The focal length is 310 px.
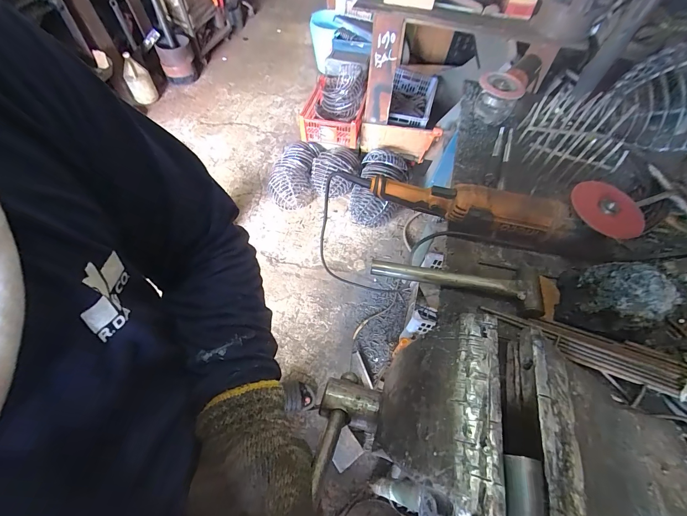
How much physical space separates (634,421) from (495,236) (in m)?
0.325

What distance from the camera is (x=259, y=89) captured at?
223.4 centimetres

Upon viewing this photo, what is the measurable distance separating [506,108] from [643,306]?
421 mm

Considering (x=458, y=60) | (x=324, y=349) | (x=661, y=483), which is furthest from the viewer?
(x=458, y=60)

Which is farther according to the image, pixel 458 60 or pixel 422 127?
pixel 458 60

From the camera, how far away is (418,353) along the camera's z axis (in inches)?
9.01

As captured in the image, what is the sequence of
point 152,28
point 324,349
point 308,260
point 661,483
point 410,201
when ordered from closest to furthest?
point 661,483
point 410,201
point 324,349
point 308,260
point 152,28

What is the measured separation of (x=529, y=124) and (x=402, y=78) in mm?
1569

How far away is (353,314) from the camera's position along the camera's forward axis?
138.4 centimetres

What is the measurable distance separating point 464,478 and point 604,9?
62.85 inches

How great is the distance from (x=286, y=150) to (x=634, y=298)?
175.7 cm

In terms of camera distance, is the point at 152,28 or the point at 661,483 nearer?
the point at 661,483

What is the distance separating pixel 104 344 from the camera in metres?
0.178

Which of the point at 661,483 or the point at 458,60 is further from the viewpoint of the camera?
the point at 458,60

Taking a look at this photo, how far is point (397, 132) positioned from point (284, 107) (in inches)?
34.40

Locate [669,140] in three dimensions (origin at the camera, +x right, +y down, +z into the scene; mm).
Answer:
(638, -229, 615)

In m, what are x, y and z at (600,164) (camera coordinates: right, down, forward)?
(0.449, -0.163, 0.548)

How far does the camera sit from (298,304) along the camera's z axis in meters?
1.406

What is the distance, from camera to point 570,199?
0.457 meters

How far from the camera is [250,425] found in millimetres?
233

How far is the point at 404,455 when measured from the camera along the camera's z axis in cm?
19.4

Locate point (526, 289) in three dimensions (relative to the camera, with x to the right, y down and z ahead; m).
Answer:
(0.259, 0.044, 0.444)

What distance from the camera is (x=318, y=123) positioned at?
1641 millimetres
